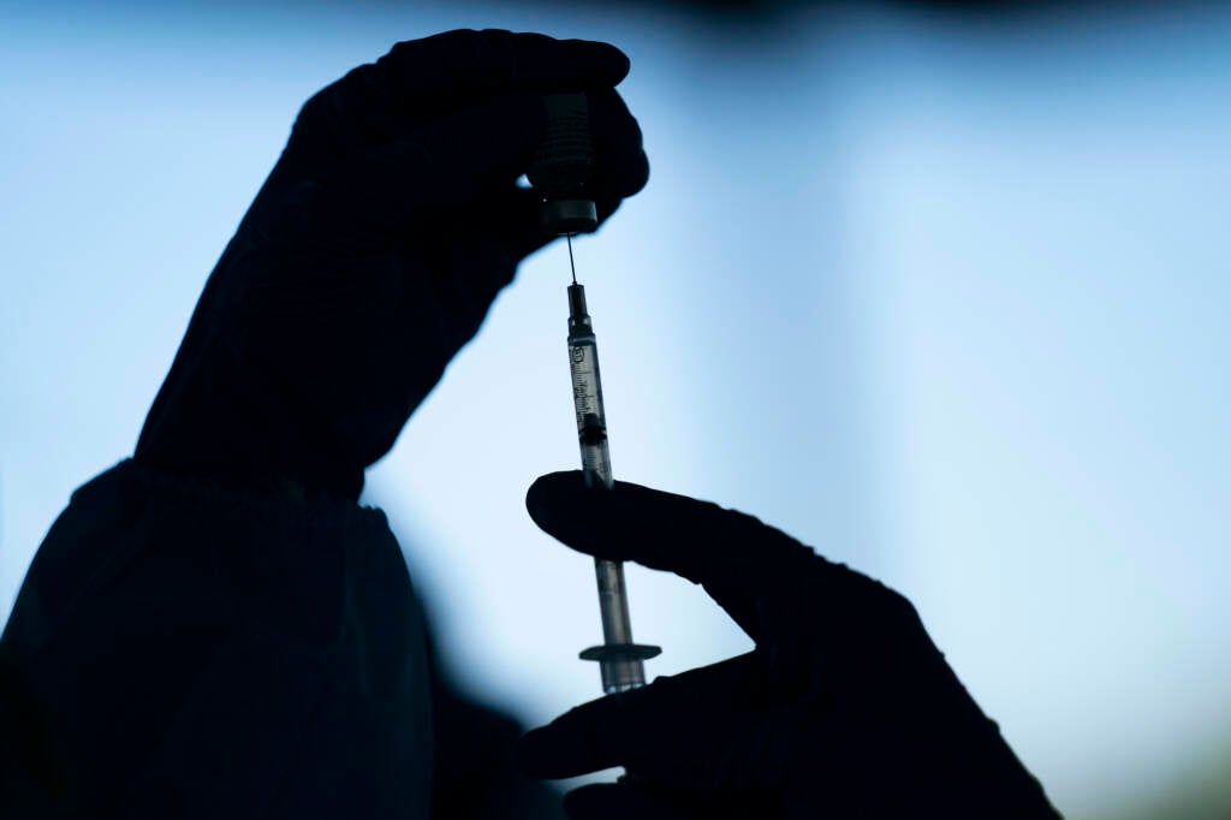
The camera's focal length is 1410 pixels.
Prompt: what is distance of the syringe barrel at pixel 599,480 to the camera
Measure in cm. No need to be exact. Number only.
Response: 30

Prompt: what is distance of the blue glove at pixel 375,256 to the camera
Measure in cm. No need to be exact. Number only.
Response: 34

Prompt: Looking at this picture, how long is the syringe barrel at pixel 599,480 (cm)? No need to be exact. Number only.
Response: 9

